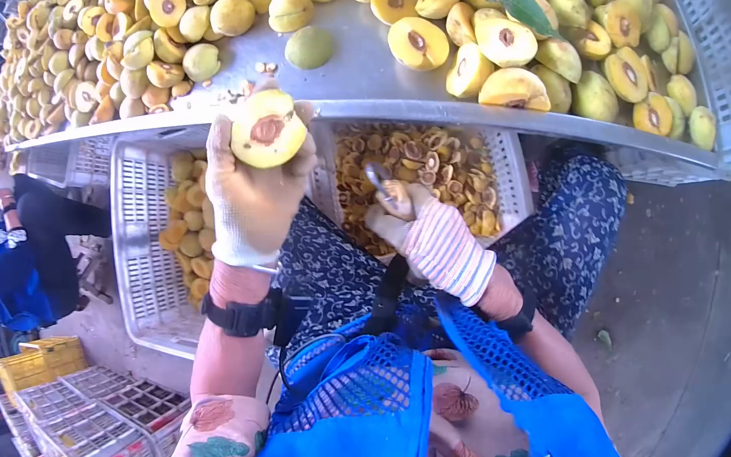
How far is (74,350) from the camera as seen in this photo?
949 millimetres

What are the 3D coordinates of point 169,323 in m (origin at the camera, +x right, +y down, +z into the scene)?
(-0.522, 0.278, 0.713)

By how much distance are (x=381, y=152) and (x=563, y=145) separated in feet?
1.209

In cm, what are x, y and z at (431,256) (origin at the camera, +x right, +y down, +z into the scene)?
(5.7, 2.4, 26.7)

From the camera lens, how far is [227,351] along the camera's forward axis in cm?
26.7

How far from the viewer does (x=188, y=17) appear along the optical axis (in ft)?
1.107

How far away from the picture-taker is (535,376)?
0.655ft

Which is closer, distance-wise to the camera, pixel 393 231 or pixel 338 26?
pixel 393 231

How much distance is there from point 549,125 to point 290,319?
0.332m

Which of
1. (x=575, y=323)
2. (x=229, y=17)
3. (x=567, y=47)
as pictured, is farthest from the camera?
(x=575, y=323)

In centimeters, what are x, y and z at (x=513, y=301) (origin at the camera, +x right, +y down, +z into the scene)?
(13.9, 6.9, 26.4)

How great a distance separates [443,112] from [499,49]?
0.295 feet

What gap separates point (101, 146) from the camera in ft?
2.501

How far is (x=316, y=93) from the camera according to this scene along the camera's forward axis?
0.370 metres

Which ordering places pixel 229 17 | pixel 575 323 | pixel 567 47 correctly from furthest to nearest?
pixel 575 323
pixel 229 17
pixel 567 47

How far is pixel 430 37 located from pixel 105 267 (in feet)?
4.606

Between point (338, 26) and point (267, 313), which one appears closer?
point (267, 313)

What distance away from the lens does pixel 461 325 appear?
0.260 m

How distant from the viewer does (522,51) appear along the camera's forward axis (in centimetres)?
24.6

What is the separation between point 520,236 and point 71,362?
5.858 feet

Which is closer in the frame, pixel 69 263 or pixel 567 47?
pixel 567 47

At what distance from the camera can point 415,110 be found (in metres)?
0.295

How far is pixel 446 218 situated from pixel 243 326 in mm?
205
